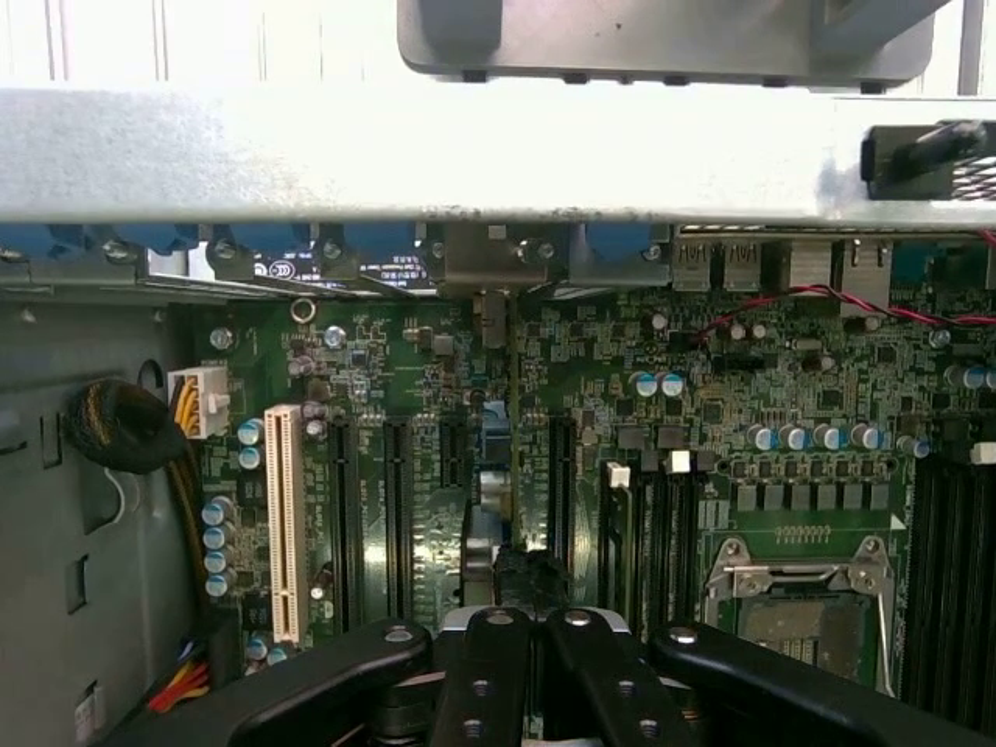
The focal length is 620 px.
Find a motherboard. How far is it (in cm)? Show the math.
Position in the image: (718, 475)
Endpoints: (203, 471), (913, 495)
Size in the image = sqrt((913 - 203)**2 + (495 - 471)**2) = 710 px
Actual size ~ 27.4 cm
Depth = focal length * actual size / size in the image = 620 * 27.4 / 710 = 23.9 cm
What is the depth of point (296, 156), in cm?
7.6
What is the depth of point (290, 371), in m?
0.218
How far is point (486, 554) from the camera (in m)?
0.174
